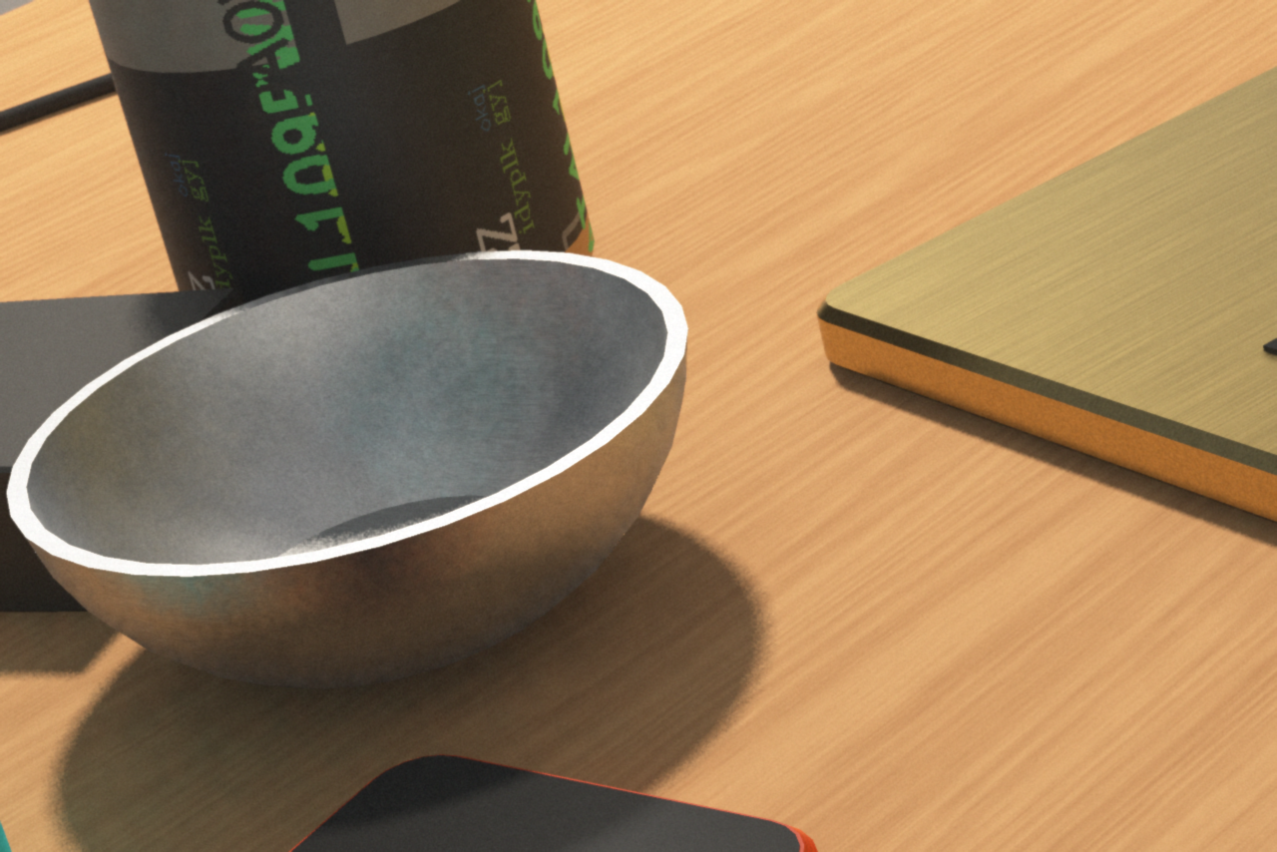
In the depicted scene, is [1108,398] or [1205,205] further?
[1205,205]

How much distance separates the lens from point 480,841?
15.11 inches

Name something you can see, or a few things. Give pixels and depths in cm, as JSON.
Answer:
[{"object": "bowl", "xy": [361, 458], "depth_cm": 49.5}]

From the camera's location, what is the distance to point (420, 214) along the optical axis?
0.529 m

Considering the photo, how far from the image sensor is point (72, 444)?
46.9 cm

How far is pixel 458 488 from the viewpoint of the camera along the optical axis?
0.489m

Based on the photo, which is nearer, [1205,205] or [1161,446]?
[1161,446]

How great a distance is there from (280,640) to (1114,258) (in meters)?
0.166

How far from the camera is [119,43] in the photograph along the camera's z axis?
53.0 cm

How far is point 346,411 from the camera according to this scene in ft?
1.632

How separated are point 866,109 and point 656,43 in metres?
0.088

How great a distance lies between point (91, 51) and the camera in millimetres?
799

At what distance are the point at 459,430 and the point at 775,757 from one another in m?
0.113

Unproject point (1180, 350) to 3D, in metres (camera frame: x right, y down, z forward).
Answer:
(0.085, -0.012, 0.460)

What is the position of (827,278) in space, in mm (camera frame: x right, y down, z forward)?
(35, -27, 547)

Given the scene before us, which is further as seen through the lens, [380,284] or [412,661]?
[380,284]

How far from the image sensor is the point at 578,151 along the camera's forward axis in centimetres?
64.1

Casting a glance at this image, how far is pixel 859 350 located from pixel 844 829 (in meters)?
0.134
